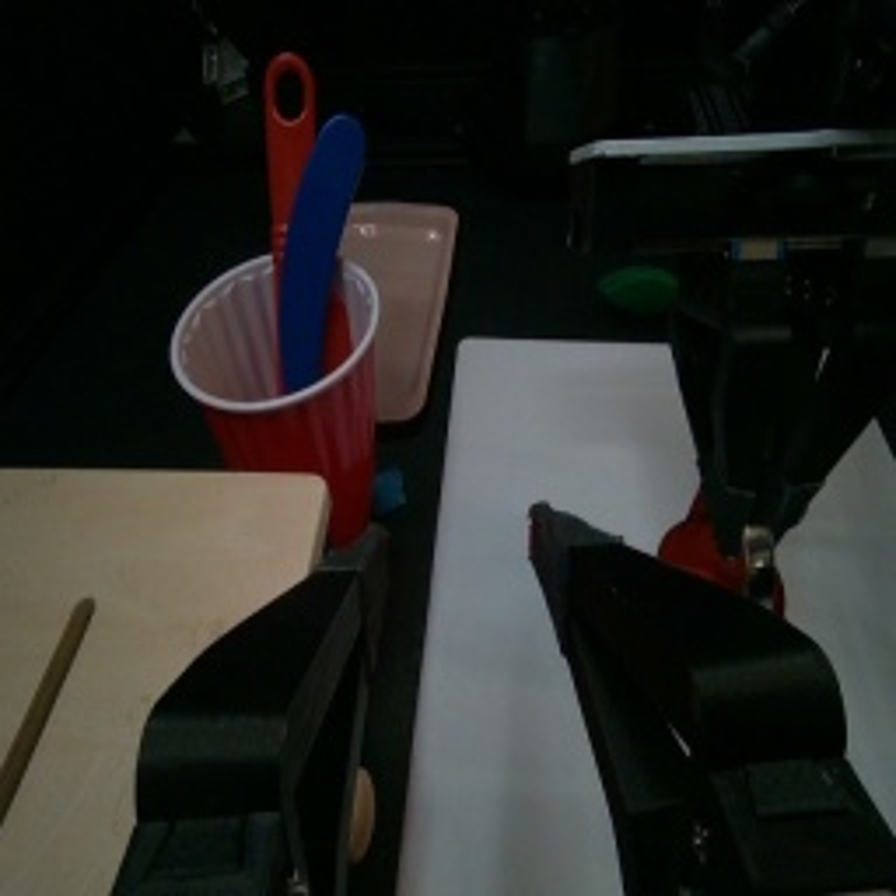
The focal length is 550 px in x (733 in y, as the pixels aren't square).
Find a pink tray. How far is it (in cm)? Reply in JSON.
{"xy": [407, 246], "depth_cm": 47.3}
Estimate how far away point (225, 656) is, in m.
0.08
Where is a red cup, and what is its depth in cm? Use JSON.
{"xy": [225, 355], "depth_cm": 27.9}
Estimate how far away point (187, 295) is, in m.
0.46
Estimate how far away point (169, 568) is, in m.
0.18
